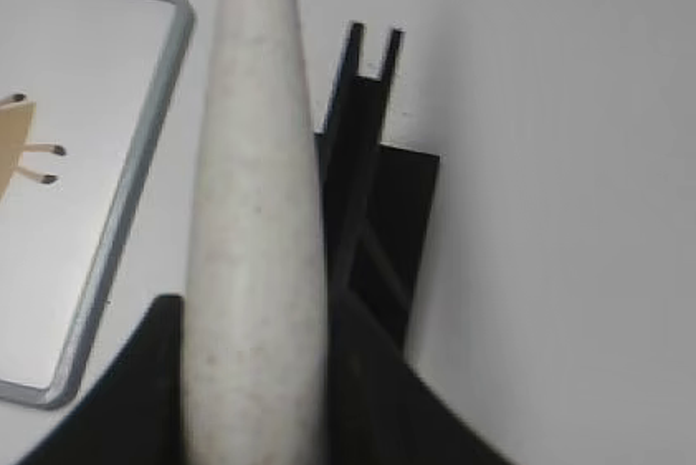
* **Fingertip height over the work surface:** 258 millimetres
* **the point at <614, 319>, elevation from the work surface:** 0 millimetres
